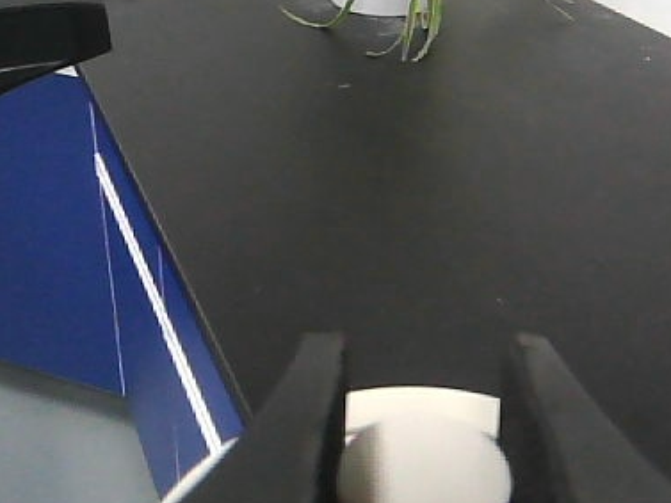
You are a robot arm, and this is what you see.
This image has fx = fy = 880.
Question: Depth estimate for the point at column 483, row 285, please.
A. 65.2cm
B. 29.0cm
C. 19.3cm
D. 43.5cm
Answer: A

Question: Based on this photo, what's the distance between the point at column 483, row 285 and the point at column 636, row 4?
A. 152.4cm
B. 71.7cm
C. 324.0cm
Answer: B

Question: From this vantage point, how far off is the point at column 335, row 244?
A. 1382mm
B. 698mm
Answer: B

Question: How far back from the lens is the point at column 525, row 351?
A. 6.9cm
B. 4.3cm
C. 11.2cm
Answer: C

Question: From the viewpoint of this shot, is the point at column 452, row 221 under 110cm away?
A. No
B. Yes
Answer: B

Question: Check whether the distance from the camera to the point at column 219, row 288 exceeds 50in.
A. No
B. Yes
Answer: A

